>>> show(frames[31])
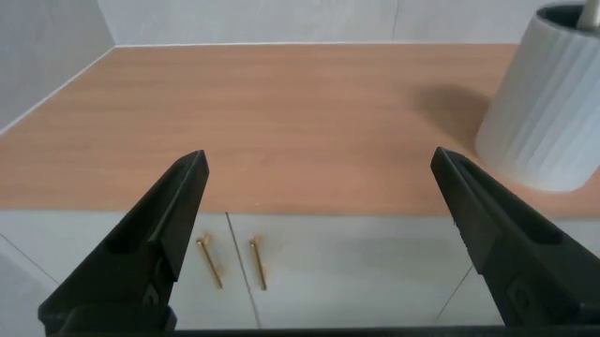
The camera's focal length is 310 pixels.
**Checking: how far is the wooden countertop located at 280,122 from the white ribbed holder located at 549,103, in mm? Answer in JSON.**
{"value_mm": 390}

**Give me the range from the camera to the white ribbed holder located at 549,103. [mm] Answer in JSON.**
{"value_mm": 358}

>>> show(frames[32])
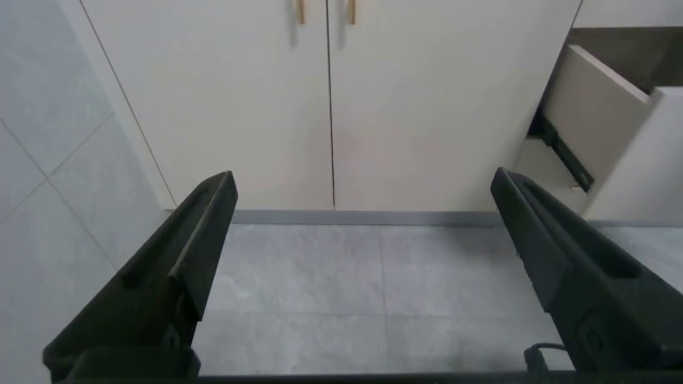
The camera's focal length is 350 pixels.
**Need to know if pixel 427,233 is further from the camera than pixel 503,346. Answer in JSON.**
{"value": true}

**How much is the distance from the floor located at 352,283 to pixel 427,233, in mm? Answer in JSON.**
{"value_mm": 279}

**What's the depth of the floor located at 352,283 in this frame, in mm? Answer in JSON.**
{"value_mm": 891}

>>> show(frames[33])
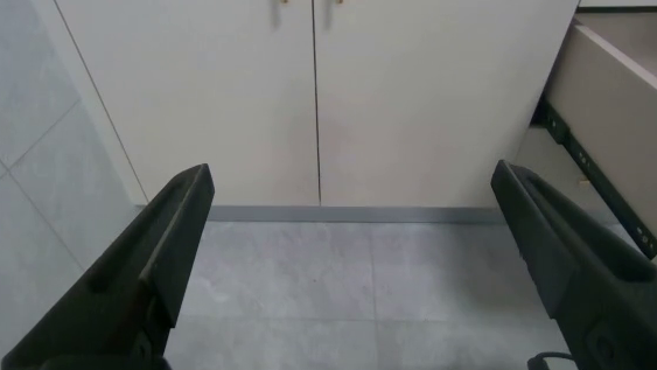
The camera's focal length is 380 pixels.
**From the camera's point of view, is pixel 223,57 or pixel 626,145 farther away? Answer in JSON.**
{"value": "pixel 223,57"}

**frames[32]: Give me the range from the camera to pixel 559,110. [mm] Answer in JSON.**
{"value_mm": 656}

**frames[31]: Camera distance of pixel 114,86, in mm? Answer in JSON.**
{"value_mm": 679}

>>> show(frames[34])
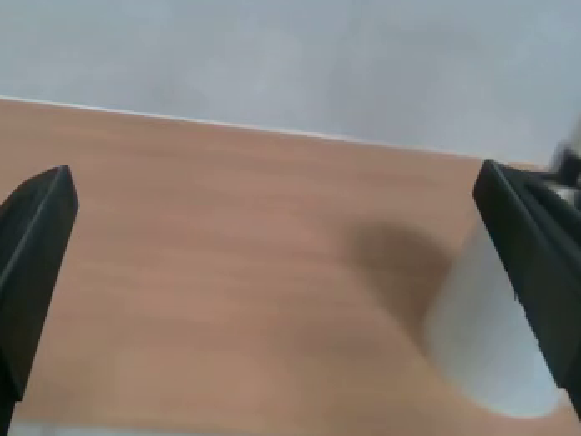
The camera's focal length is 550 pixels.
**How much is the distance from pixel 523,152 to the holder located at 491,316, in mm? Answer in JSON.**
{"value_mm": 667}

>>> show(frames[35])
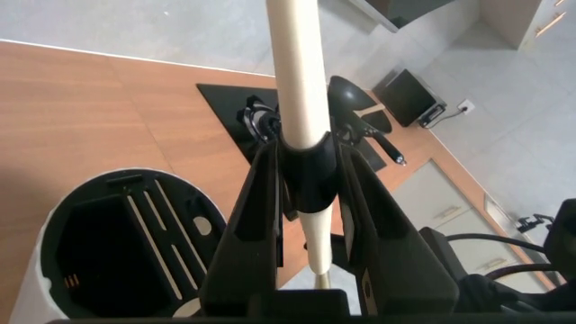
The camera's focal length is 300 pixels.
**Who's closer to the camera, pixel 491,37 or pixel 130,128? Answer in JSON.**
{"value": "pixel 130,128"}

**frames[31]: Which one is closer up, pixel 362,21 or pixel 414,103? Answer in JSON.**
{"value": "pixel 414,103"}

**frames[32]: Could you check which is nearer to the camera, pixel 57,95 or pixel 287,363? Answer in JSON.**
{"value": "pixel 57,95"}

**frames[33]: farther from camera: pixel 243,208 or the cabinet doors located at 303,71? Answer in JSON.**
{"value": "pixel 243,208"}

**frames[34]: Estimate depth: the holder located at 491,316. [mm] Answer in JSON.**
{"value_mm": 532}

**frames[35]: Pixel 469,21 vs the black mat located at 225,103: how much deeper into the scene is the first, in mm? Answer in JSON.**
{"value_mm": 1007}

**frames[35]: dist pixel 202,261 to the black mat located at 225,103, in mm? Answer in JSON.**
{"value_mm": 609}

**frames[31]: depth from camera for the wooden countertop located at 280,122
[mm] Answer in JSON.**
{"value_mm": 556}

